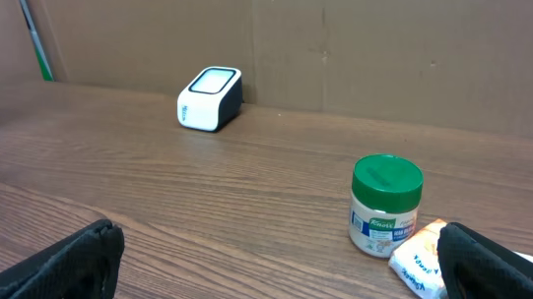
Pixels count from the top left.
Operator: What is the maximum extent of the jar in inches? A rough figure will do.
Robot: 4 in
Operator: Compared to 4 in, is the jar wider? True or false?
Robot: false
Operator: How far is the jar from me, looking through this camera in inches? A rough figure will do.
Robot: 11 in
